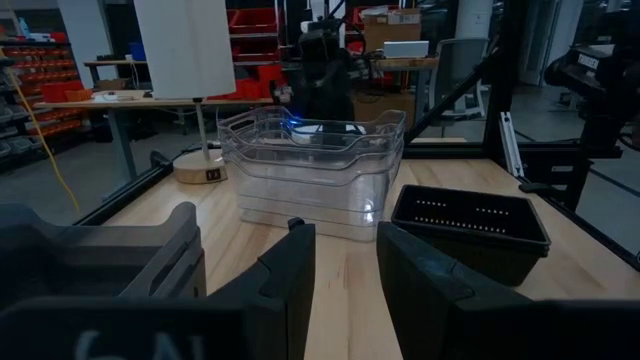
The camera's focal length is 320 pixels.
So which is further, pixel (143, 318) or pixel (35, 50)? pixel (35, 50)
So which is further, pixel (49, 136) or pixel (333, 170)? pixel (49, 136)
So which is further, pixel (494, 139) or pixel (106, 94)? pixel (106, 94)
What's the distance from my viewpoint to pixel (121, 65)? 3.43 m
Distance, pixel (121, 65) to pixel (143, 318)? 4.20 m
